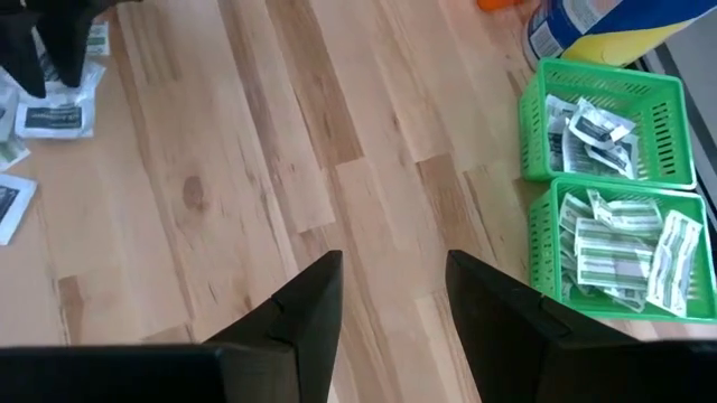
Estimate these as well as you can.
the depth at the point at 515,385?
Around 2.7 in

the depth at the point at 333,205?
Around 12.8 in

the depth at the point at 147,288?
Around 11.2 in

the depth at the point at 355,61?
Around 14.1 in

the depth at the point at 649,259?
Around 12.1 in

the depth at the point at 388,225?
Around 13.0 in

